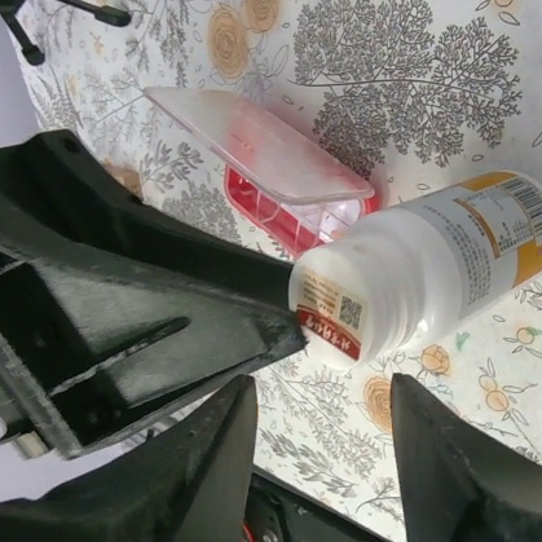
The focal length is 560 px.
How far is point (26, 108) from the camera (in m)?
0.675
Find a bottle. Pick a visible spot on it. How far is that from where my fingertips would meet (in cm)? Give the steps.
Where the fingertips would meet: pixel (323, 385), depth ≈ 14.9 cm
Bottle: pixel (428, 259), depth ≈ 17.6 cm
Forward = object depth − fingertip depth = 17.6 − 14.9 = 2.7 cm
Right of the fingertips ≈ 3.3 cm
Down from the fingertips ≈ -3.6 cm
Distance = √(forward² + right² + down²) = √(2.7² + 3.3² + (-3.6)²) = 5.6 cm
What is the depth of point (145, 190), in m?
0.474
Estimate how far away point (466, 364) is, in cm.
28.5
